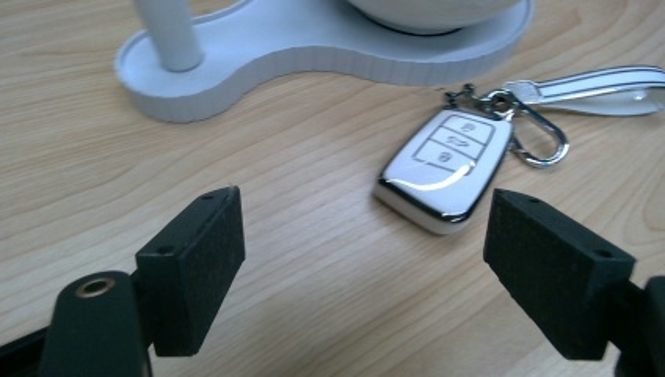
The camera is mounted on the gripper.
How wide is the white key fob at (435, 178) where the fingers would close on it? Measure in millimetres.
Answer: Edge to edge, the white key fob at (435, 178) spans 36 mm.
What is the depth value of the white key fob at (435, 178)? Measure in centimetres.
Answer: The distance from the camera to the white key fob at (435, 178) is 13.5 cm.
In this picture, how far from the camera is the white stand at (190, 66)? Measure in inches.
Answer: The estimated depth of the white stand at (190, 66) from the camera is 6.3 in.
